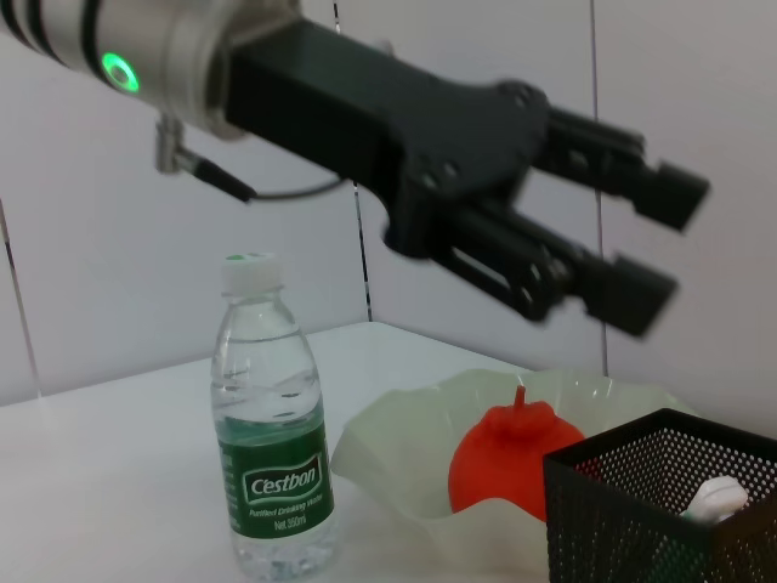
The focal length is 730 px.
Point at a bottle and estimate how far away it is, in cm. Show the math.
Location: (265, 389)
Edges: (216, 424), (323, 409)
Span in the image = √((323 − 216)² + (424 − 409)²) = 108 px
Actual span ≈ 5.8 cm
Depth = focal length × actual span / span in the image = 730 × 5.8 / 108 = 39.2 cm
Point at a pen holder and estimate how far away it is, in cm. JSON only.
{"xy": [619, 533], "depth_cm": 25.0}
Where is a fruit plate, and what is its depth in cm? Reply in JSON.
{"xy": [395, 450], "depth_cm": 48.8}
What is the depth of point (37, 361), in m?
0.80
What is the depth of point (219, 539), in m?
0.46
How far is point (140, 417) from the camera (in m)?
0.69
